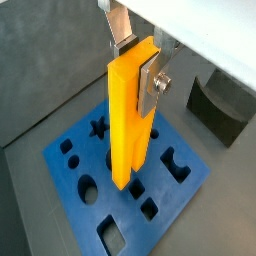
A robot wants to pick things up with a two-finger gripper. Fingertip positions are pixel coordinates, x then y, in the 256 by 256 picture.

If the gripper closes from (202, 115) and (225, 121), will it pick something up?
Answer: No

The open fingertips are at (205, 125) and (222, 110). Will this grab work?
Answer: Yes

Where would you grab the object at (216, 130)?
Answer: [[181, 92], [218, 102]]

